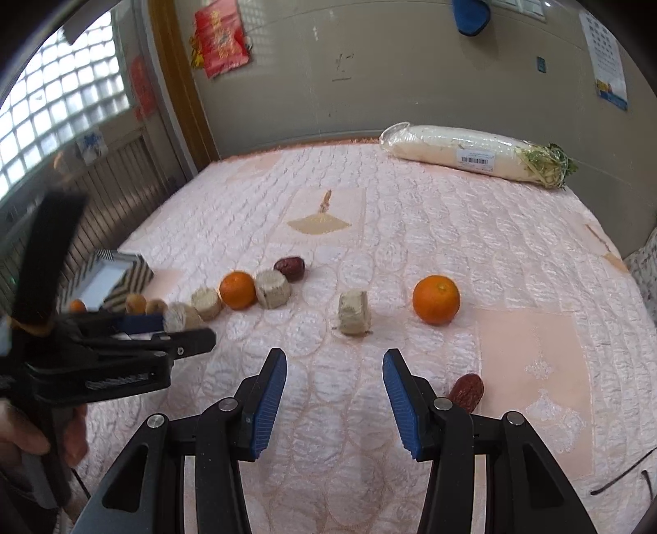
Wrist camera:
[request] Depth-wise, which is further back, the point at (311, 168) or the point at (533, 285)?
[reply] I'd go with the point at (311, 168).
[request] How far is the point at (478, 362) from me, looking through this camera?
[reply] Looks like 0.142 meters.
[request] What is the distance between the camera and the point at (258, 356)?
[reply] The depth is 0.176 meters.
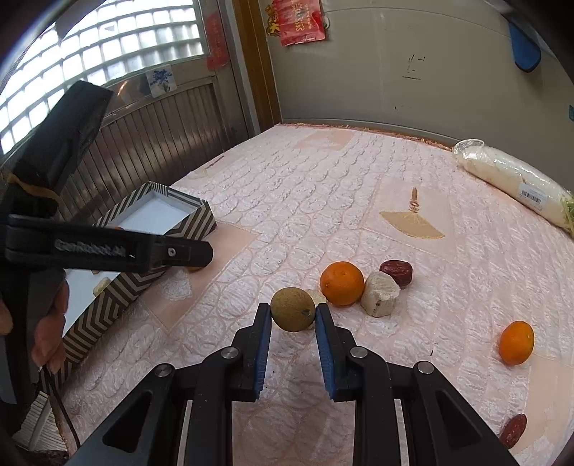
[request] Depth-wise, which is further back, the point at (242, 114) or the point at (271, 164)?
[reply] I'd go with the point at (242, 114).
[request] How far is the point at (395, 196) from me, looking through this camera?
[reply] Looks like 0.251 meters.
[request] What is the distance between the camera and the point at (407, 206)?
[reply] The depth is 0.233 meters.
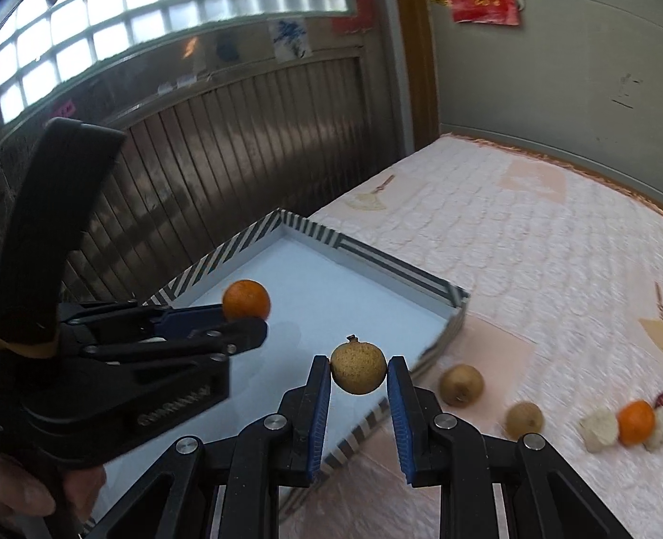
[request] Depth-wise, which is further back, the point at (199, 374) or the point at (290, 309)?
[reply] I'd go with the point at (290, 309).
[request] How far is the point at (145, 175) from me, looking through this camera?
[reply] Looks like 0.320 meters.
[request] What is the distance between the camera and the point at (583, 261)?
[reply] The depth is 0.223 meters.
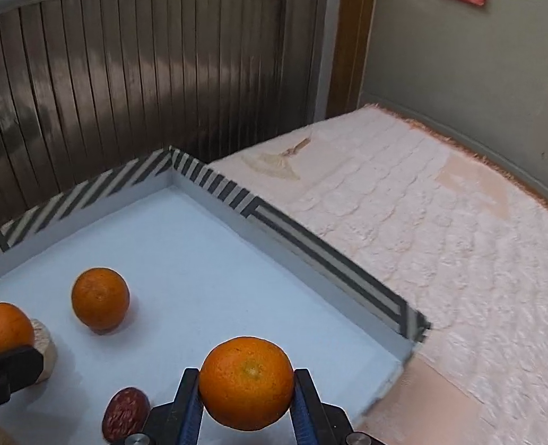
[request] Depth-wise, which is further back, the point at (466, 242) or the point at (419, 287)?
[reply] I'd go with the point at (466, 242).
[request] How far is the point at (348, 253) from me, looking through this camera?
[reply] Looks like 0.228 meters.
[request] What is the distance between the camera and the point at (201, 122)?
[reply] The depth is 0.466 meters.
